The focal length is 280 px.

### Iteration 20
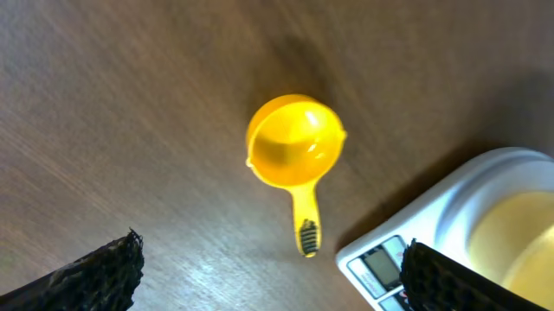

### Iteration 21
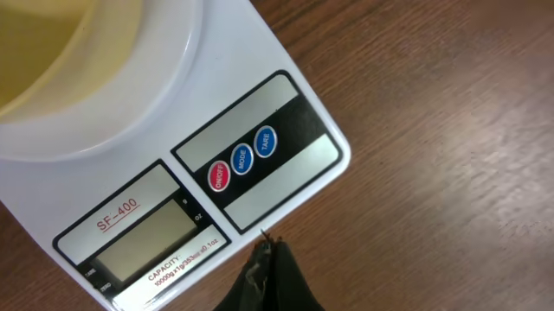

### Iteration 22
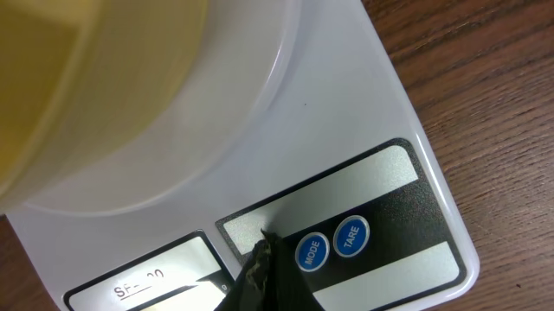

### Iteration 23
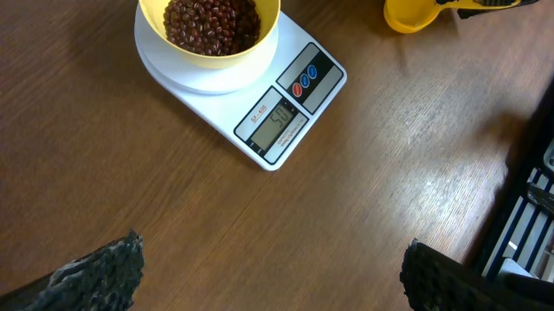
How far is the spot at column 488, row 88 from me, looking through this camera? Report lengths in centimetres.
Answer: 38.9
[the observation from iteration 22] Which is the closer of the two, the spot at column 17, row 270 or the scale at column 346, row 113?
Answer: scale at column 346, row 113
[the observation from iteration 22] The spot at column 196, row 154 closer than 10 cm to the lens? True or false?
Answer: True
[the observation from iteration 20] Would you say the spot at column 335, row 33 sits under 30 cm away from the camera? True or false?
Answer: True
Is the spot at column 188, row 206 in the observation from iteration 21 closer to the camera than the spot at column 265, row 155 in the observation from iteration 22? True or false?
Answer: False
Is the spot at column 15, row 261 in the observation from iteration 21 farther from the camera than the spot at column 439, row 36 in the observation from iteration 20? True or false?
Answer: False
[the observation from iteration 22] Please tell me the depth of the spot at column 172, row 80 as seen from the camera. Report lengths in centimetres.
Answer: 7.5
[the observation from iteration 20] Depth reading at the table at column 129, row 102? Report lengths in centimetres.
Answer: 18.6
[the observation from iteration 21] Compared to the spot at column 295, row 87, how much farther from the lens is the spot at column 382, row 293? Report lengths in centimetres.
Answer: 3.0
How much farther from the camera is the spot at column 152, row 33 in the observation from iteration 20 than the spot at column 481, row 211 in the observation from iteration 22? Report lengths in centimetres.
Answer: 7.0
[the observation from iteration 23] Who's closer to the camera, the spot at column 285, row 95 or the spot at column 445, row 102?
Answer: spot at column 285, row 95
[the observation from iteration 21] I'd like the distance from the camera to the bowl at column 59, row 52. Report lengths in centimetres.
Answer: 11.2
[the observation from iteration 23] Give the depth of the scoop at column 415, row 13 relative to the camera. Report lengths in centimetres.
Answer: 34.6
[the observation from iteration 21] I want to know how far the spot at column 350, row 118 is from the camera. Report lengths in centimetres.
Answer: 16.1
